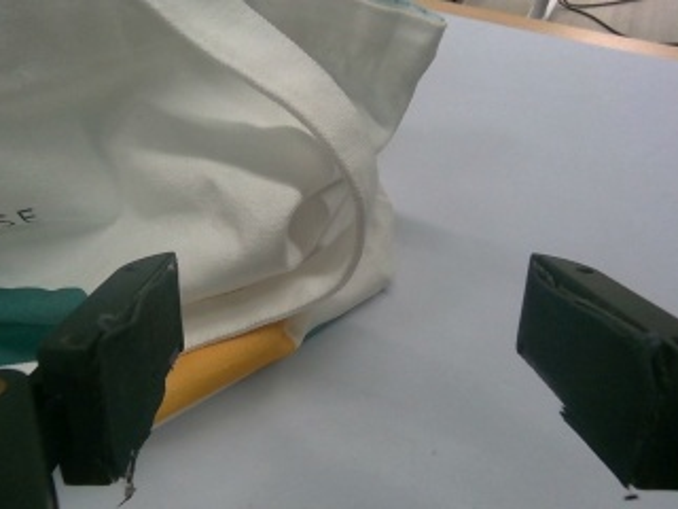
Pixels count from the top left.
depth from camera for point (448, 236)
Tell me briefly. Point (448, 236) sits about 24.7 cm away.
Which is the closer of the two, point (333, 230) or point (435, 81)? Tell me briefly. Point (333, 230), it seems.
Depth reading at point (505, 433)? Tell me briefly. About 18.9 cm.
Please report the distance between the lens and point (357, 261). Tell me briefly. 15.7 cm.
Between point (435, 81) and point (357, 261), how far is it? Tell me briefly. About 22.1 cm apart.
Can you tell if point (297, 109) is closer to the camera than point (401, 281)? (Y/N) Y
